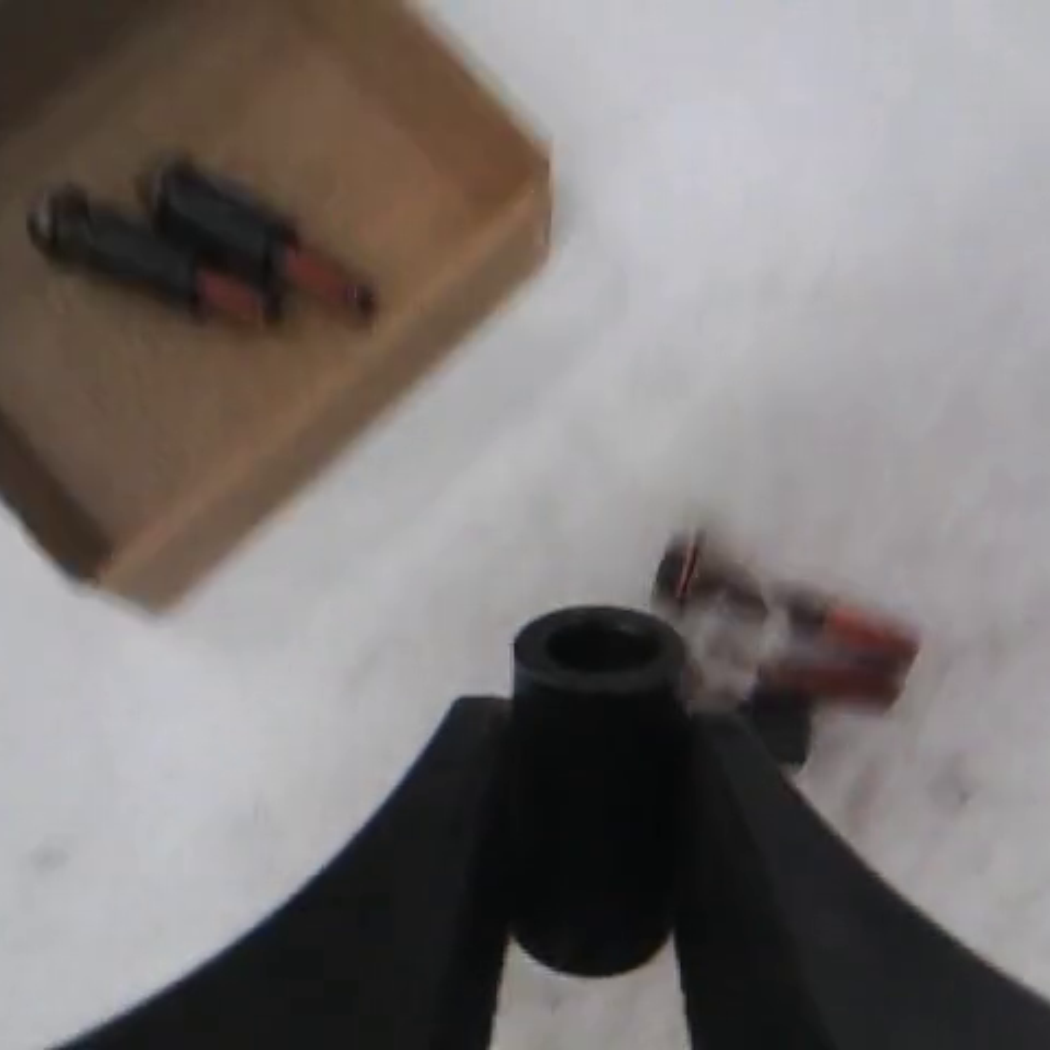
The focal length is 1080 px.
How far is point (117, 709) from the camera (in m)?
0.312
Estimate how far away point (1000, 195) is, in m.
0.356
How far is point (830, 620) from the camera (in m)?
0.321
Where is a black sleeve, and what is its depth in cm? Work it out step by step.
Pixel: (596, 733)
Edges: (587, 977), (604, 607)
Size in the image = √((604 − 587)² + (977 − 607)²) = 370 px
Physical size ≈ 3.7 cm
Depth = focal length × physical size / size in the image = 1080 × 3.7 / 370 = 10.8 cm
